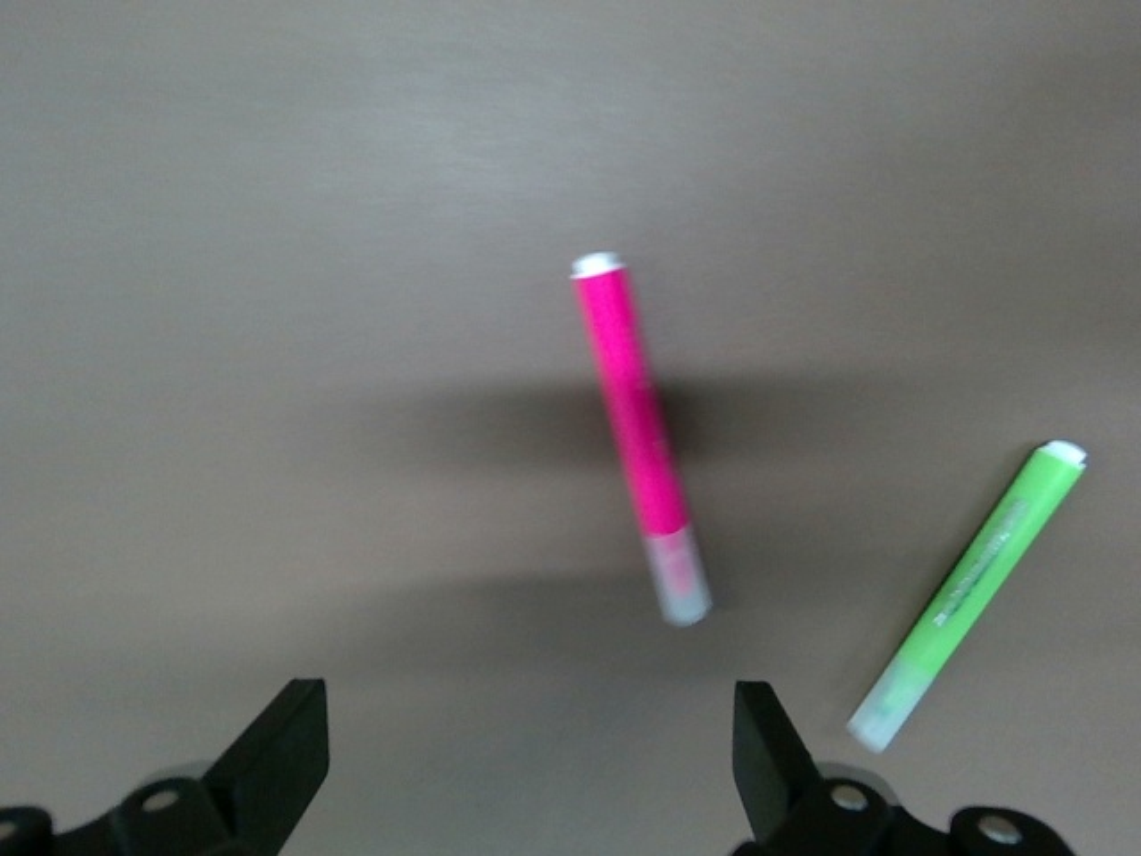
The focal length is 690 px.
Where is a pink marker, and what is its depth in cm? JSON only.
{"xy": [599, 275], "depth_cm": 21.7}
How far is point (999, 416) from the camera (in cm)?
24.0
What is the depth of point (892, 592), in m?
0.257
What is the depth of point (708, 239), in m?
0.221
